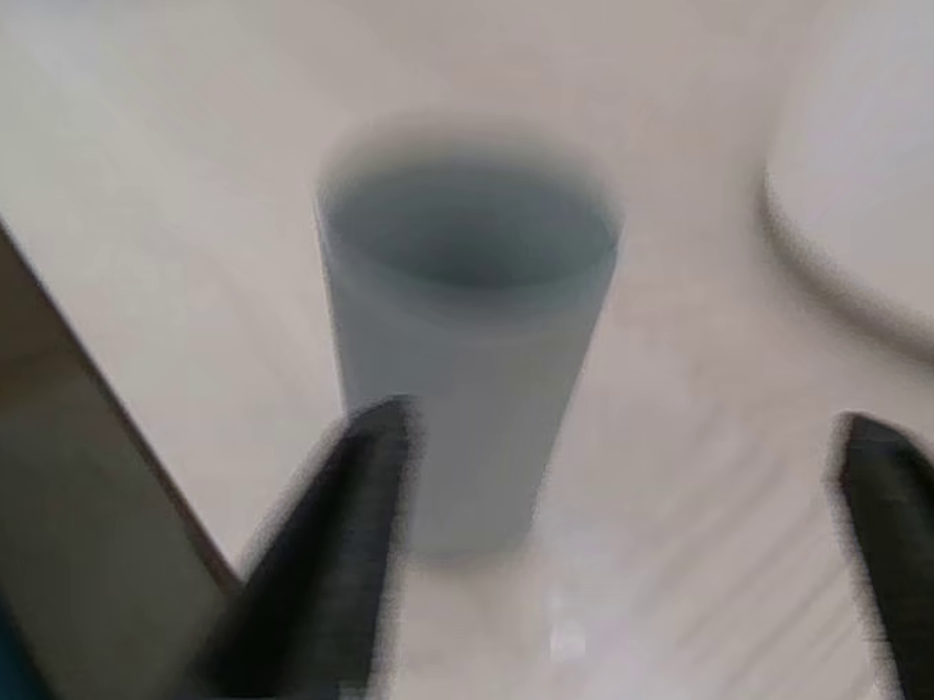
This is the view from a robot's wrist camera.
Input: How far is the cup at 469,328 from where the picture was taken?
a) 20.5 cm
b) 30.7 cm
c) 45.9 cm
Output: a
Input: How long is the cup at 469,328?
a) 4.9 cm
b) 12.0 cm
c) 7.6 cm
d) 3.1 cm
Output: b
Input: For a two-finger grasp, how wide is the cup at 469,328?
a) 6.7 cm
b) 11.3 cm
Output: a
